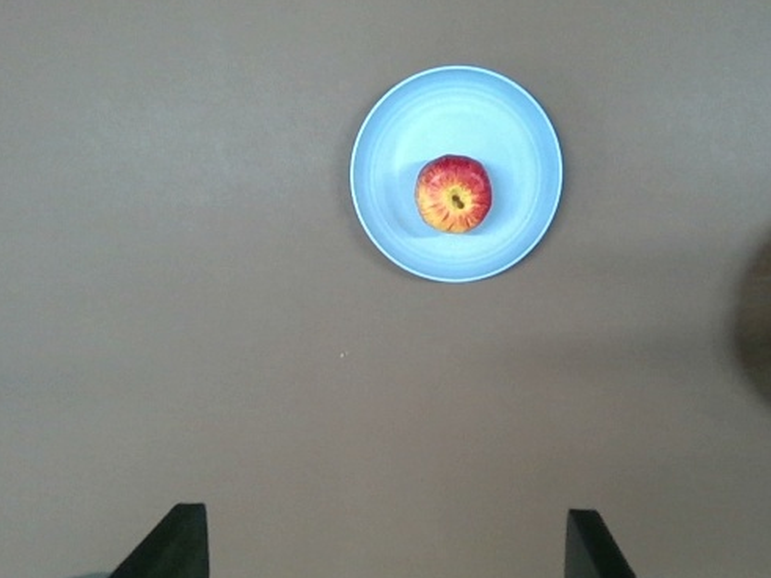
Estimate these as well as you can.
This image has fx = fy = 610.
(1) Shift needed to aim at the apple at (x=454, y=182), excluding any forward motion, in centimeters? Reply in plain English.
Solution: 3.5 cm to the right and 14.4 cm up, then it's aligned.
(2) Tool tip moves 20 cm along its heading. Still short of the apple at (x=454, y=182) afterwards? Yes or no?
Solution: yes
